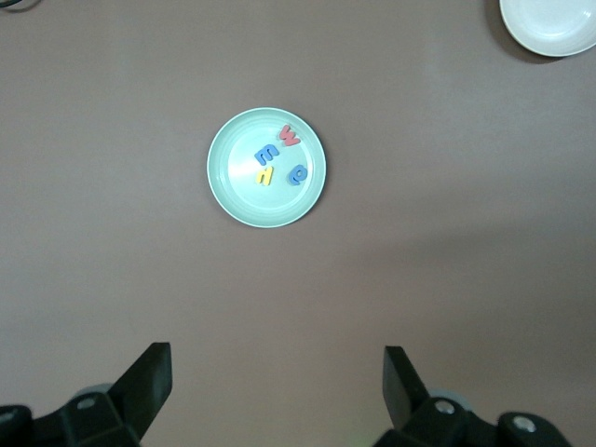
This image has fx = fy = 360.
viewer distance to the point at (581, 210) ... 631 mm
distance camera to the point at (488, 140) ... 618 mm
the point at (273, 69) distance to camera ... 610 mm
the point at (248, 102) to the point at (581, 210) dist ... 614 mm
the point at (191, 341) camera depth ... 677 mm
